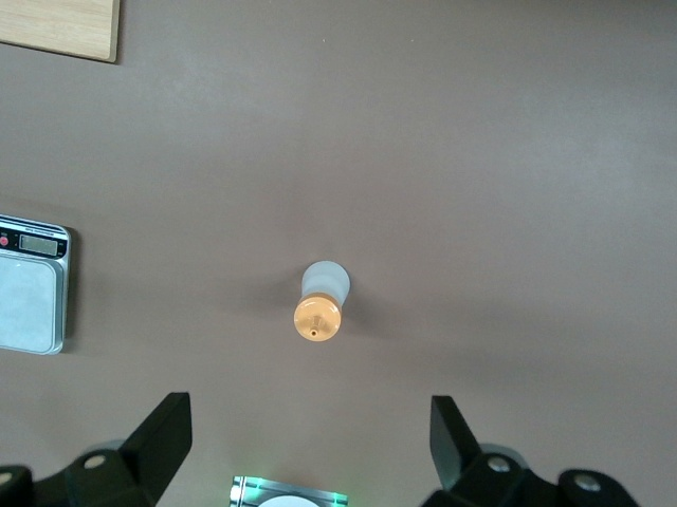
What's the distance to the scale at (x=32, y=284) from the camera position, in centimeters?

58.8cm

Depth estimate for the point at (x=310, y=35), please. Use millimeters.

545mm

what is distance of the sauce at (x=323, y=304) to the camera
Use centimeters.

45.3cm

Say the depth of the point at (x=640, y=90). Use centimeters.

54.8cm

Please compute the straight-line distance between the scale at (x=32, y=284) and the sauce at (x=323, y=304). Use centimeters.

44.9cm

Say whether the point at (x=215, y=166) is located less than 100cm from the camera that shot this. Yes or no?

Yes

